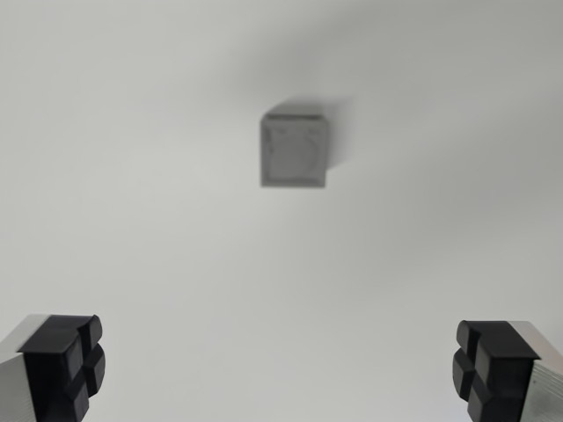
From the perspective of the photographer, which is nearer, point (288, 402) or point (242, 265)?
point (242, 265)

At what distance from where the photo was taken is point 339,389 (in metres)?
0.48

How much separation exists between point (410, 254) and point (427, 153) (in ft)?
0.33

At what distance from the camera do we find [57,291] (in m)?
0.46

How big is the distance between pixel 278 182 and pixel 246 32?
5.20 inches

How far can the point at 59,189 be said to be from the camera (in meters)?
0.42

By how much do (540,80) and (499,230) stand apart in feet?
0.45

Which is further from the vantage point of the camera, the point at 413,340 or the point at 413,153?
the point at 413,340

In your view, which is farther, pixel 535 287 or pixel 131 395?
pixel 131 395

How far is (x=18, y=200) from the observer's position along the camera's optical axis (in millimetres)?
428

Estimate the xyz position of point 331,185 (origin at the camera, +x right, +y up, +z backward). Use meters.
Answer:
(0.041, 0.025, -0.417)

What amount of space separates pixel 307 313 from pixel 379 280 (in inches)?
3.20

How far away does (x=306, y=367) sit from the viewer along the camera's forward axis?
0.48 m

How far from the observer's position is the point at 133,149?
41.1 centimetres

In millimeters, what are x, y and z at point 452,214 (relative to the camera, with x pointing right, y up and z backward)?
(156, -2, -423)

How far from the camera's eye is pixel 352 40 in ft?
1.24

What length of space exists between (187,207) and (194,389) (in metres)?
0.21

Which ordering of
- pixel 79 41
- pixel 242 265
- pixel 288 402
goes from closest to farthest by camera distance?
1. pixel 79 41
2. pixel 242 265
3. pixel 288 402

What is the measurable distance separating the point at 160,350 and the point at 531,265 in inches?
15.20

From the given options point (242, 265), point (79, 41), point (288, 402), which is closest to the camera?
point (79, 41)

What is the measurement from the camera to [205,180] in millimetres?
418

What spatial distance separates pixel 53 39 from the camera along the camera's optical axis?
384 mm

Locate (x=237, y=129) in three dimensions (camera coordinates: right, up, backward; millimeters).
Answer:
(-46, 75, -403)
